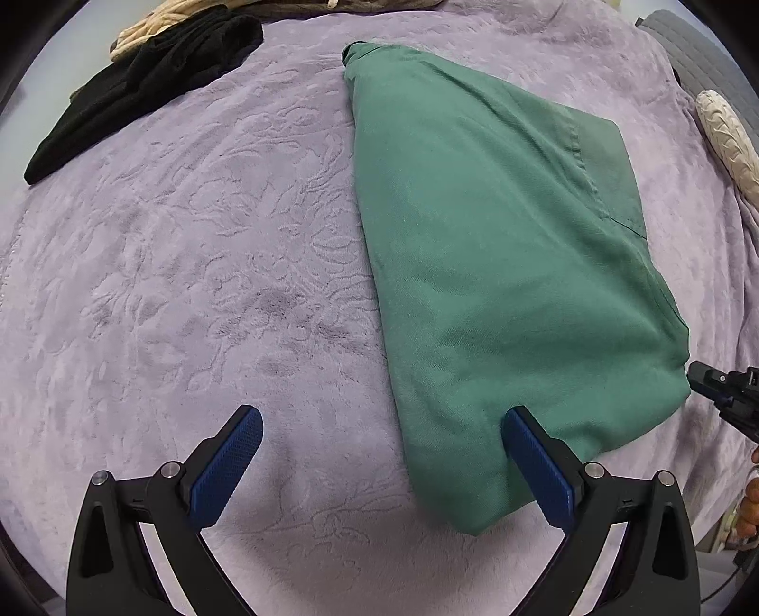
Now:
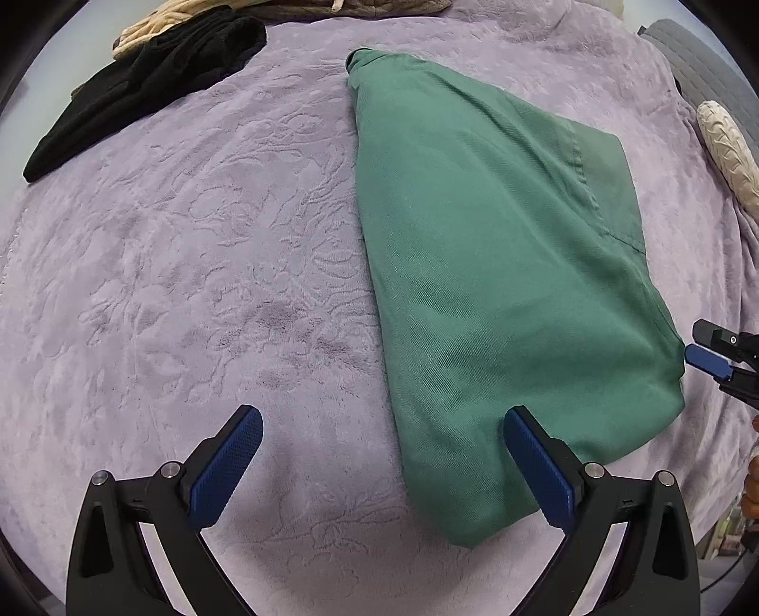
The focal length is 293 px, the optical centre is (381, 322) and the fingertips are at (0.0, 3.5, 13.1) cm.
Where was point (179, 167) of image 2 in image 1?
[178, 162]
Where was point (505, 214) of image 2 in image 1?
[504, 197]
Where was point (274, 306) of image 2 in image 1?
[273, 293]
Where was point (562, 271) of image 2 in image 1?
[563, 253]
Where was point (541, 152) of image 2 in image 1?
[539, 138]
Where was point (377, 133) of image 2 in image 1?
[374, 123]
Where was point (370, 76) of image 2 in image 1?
[366, 67]
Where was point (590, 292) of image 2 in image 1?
[591, 273]
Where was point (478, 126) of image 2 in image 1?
[475, 113]
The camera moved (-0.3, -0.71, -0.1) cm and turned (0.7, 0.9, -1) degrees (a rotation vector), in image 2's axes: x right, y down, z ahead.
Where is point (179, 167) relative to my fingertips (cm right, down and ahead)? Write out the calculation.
Match in image 1: (178, 162)
Lens distortion: too large to triangulate
Depth by eye ~ 18.6 cm
Right of the camera ~ -17.9 cm
Down from the camera ~ -13.8 cm
From the fingertips = (right, down, depth) - fingertips = (-17.9, -13.8, 18.6) - (0.0, 3.5, 13.1) = (-17.9, -17.3, 5.5) cm
If I closed now, would that point be between the fingertips? no
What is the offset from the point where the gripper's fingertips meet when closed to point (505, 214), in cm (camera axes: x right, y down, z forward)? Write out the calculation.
Match in image 1: (504, 197)
Lens distortion: too large to triangulate
Depth by eye ~ 14.5 cm
Right of the camera ~ 6.9 cm
Down from the camera ~ -6.1 cm
From the fingertips = (right, down, depth) - fingertips = (6.9, -6.1, 14.5) - (0.0, 3.5, 13.1) = (6.9, -9.6, 1.4) cm
If I closed now, would that point be between the fingertips? no
